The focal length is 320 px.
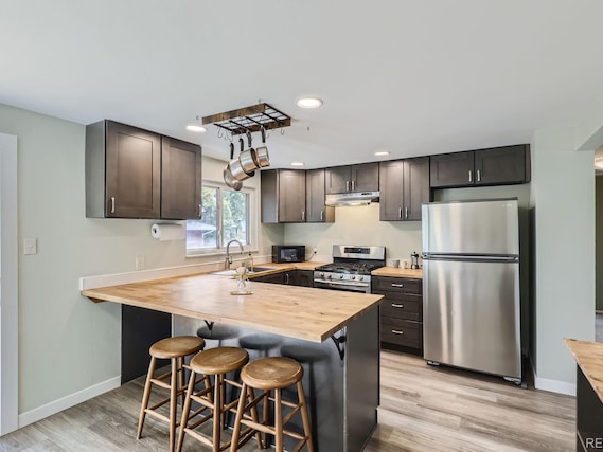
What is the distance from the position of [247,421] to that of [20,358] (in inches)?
68.7

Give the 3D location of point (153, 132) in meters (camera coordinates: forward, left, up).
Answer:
(2.89, 1.29, 0.82)

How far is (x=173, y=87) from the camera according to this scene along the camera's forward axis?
1.95 metres

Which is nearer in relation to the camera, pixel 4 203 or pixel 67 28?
pixel 67 28

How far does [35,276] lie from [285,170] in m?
2.94

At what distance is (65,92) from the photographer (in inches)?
81.5

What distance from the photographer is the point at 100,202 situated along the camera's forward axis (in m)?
2.61

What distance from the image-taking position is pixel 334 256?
4687mm

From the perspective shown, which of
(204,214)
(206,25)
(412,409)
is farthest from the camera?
(204,214)

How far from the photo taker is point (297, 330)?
1.59 m

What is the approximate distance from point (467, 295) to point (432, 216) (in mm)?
828

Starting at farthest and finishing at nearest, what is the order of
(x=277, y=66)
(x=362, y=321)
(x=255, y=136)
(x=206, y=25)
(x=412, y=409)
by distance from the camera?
(x=255, y=136), (x=412, y=409), (x=362, y=321), (x=277, y=66), (x=206, y=25)

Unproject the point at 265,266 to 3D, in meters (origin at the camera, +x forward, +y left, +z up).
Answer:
(4.42, 0.48, -0.55)

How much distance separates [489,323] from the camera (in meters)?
2.93

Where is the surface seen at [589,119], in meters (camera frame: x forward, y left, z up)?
(2.15, -1.99, 0.74)

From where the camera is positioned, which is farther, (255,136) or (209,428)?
(255,136)

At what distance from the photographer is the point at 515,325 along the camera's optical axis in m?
2.83

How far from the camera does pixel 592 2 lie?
1.15 meters

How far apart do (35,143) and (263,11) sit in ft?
7.14

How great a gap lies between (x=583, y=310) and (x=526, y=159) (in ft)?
4.77

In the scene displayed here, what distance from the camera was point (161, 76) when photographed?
181cm

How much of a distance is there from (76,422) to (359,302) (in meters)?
2.21

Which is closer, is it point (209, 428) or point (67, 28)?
point (67, 28)
